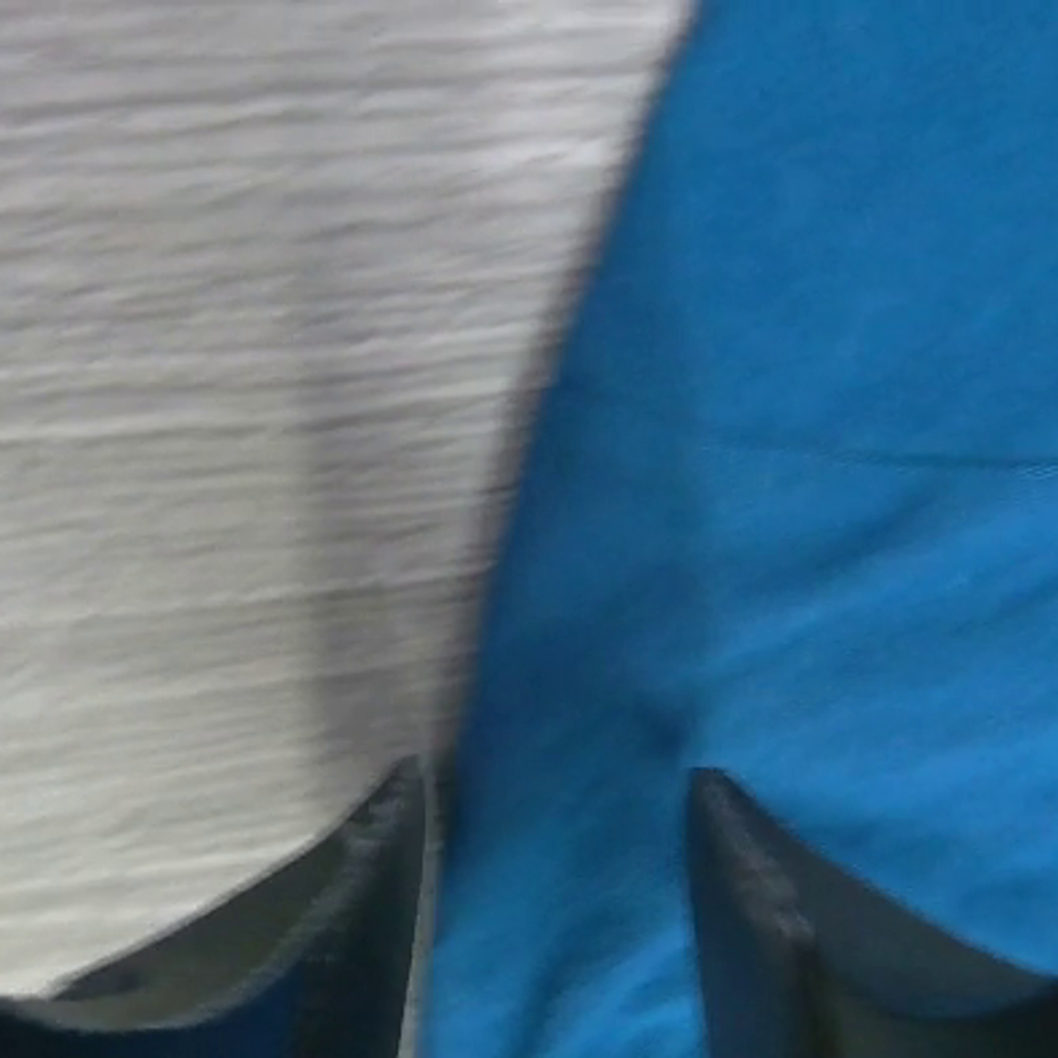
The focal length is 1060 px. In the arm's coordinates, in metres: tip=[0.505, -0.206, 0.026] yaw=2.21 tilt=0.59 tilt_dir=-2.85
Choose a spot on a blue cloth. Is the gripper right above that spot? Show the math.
Blue cloth: pixel (981, 499)
Spot straight below the gripper: (556, 768)
Error right in the picture ≈ 0.062 m
Error up in the picture ≈ 0.038 m
Picture right, in the arm's axes = (cos(yaw), sin(yaw)) = (cos(2.21), sin(2.21)) = (-0.597, 0.803)
Picture up, in the arm's axes = (-sin(yaw), cos(yaw)) = (-0.803, -0.597)
Move = error right × picture right + error up × picture up = 0.062 × (-0.597, 0.803) + 0.038 × (-0.803, -0.597) = (-0.068, 0.027) m
Goal = tip + move = (0.505, -0.206) + (-0.068, 0.027) = (0.437, -0.179) m
Distance to move = √((-0.068)² + 0.027²) = 0.073 m
Lined up (within 0.02 m)? 0.073 ≥ 0.02, so no
